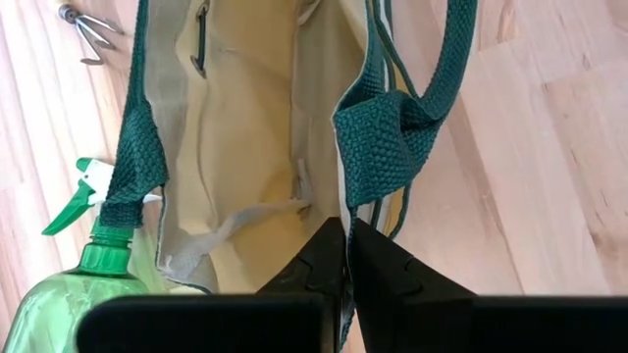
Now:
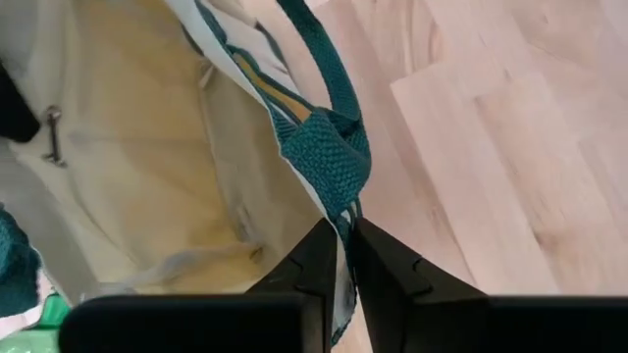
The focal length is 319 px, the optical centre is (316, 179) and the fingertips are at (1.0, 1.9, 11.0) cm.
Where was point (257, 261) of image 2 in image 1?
[303, 218]
